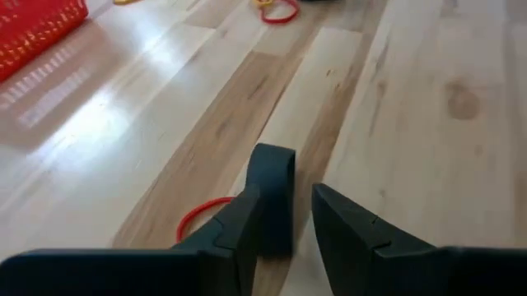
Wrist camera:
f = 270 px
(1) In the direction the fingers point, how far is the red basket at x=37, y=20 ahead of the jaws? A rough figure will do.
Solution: 15 cm
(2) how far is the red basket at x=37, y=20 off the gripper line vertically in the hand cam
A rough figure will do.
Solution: up 8 cm
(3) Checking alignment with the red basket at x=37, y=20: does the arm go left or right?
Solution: left
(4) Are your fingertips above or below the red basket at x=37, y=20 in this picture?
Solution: below
